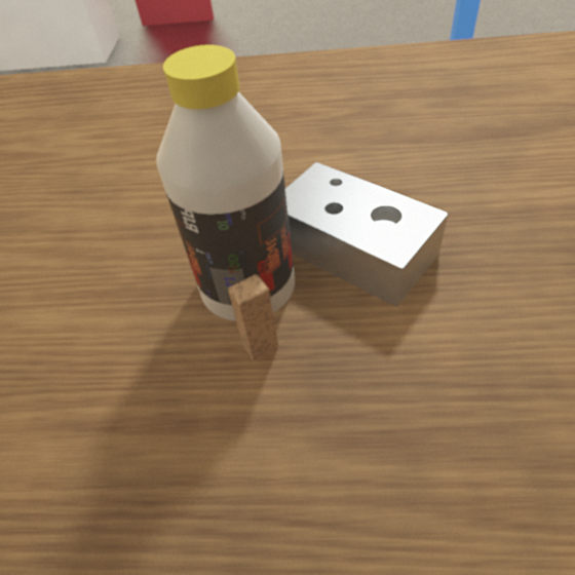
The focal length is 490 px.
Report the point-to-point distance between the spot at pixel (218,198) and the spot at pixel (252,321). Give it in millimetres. 65 millimetres
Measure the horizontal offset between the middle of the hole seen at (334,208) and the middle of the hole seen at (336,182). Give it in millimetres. 26 millimetres
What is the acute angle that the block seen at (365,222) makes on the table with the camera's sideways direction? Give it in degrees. 38 degrees
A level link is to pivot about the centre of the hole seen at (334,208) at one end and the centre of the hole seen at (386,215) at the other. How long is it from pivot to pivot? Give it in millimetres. 32 millimetres
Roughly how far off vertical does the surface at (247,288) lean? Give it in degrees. 90 degrees
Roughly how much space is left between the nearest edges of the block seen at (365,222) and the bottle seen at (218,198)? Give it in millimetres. 6 millimetres
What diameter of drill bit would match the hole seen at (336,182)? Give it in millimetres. 9 millimetres
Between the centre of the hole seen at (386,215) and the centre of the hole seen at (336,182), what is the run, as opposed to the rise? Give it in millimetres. 44 millimetres
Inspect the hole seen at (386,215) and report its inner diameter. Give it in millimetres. 20 millimetres
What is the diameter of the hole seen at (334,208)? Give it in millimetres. 12 millimetres
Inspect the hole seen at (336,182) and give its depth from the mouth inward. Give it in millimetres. 4 millimetres
